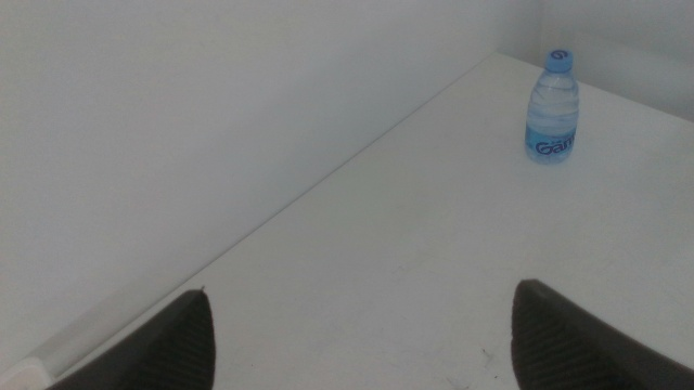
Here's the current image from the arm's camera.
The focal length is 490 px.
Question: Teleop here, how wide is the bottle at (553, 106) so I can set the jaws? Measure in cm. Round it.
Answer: 6

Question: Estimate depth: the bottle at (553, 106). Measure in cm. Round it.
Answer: 62

